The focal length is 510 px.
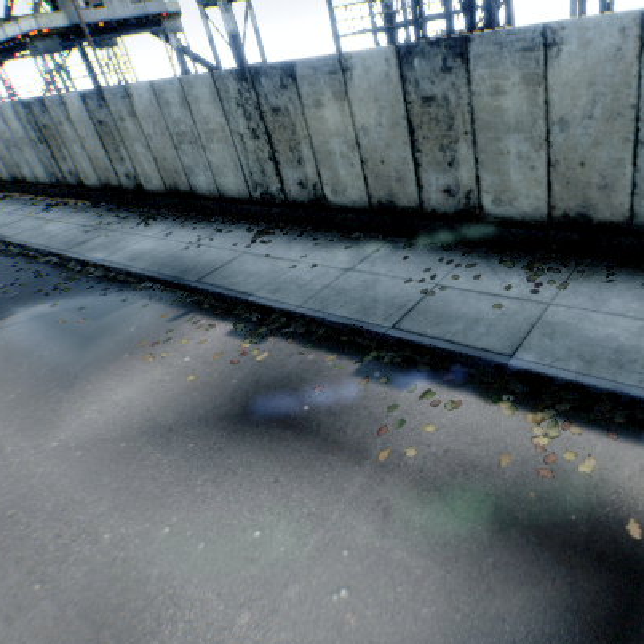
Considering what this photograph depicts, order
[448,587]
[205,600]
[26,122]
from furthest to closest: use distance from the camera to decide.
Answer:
[26,122] → [205,600] → [448,587]

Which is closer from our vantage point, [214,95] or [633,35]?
[633,35]

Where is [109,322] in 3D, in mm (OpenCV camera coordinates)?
(-3935, -16, 10335)

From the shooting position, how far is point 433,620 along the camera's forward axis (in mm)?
4025

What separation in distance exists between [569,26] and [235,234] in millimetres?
8371

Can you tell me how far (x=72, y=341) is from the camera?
9989 mm

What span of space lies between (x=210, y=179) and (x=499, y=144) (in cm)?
803

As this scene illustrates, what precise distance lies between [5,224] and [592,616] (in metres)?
20.0

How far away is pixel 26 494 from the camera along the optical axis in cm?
665

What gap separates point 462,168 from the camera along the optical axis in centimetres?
838

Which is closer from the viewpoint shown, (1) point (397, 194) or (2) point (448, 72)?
(2) point (448, 72)

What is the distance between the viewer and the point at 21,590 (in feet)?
17.9

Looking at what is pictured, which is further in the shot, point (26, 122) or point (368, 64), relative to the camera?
point (26, 122)

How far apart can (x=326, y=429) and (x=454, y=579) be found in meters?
2.40

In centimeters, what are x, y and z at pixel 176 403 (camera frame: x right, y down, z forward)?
(-196, 112, 747)

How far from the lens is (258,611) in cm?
454

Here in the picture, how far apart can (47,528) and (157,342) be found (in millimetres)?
3606

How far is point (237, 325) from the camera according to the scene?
9007mm

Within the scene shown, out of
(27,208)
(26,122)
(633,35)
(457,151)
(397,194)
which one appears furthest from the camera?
(27,208)

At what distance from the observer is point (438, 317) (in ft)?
24.0

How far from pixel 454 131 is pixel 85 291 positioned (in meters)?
8.61

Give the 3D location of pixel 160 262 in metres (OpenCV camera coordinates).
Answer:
(-3.50, -1.33, 11.93)

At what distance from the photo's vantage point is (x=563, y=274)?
7.46 meters
